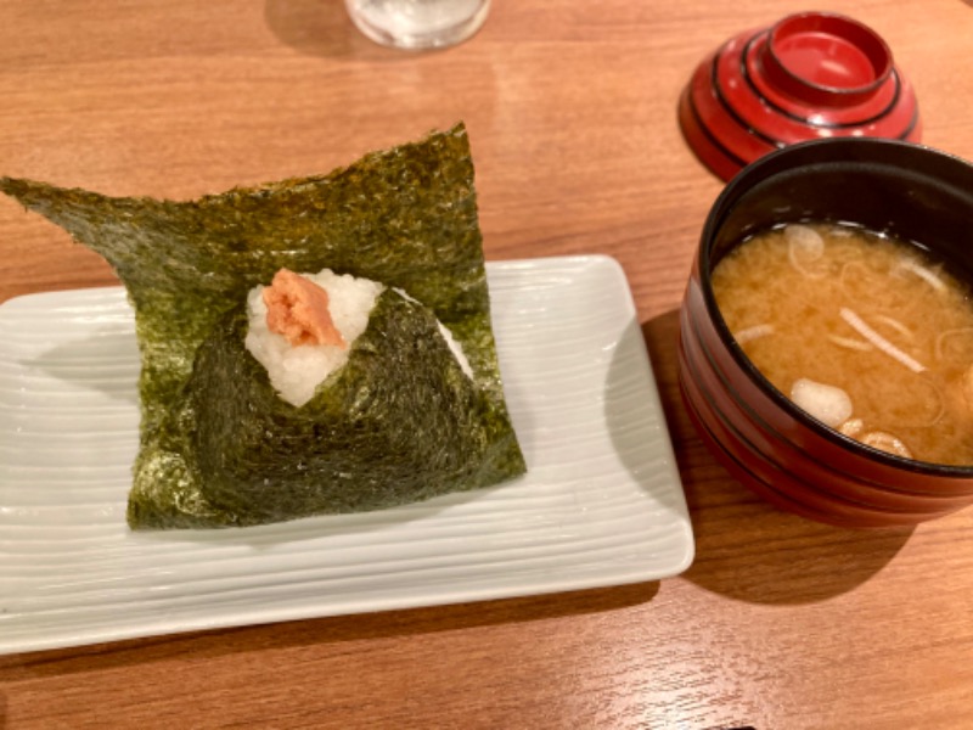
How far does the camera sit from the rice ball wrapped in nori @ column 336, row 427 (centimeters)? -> 30.2 cm
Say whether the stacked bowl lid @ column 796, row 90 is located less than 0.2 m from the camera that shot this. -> no
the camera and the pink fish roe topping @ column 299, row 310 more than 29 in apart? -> no
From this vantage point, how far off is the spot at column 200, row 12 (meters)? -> 0.470 m
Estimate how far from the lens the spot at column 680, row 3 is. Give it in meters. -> 0.488 m
